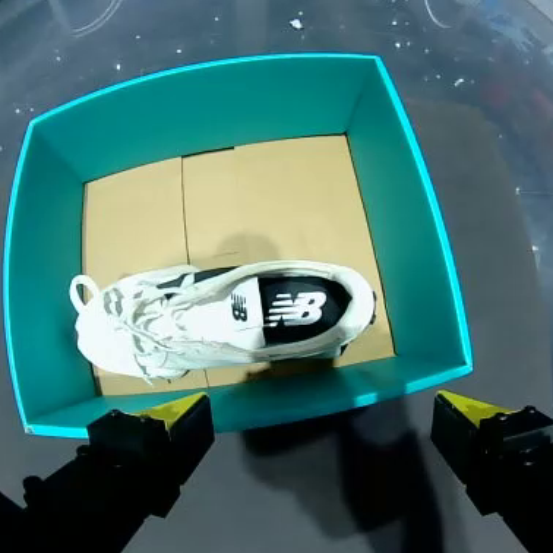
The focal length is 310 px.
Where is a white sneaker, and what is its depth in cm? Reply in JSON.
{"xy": [171, 322], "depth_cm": 23.0}
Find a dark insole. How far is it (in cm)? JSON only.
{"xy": [302, 307], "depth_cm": 28.0}
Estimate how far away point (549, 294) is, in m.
1.317
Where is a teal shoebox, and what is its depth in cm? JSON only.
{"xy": [207, 107], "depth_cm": 26.4}
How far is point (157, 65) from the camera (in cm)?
35.4
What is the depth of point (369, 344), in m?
0.336
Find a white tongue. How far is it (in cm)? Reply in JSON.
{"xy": [233, 319], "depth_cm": 22.2}
